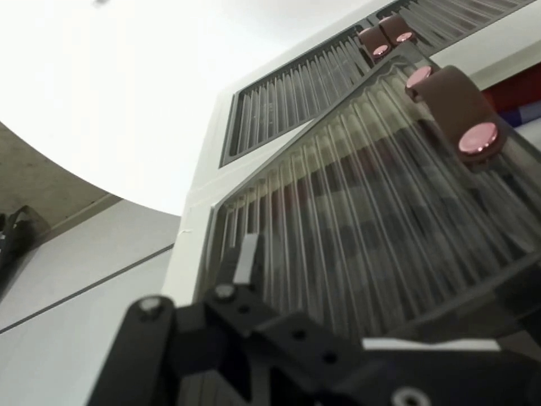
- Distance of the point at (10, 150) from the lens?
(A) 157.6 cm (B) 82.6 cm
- (A) 157.6 cm
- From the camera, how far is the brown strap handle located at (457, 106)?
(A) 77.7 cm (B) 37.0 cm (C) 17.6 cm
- (C) 17.6 cm
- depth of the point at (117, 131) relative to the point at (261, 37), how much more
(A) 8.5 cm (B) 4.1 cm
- (A) 8.5 cm
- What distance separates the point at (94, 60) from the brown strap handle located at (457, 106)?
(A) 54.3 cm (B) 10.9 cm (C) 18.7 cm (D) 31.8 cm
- (A) 54.3 cm
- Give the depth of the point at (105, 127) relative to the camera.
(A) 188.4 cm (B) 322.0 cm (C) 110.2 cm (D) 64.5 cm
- (D) 64.5 cm
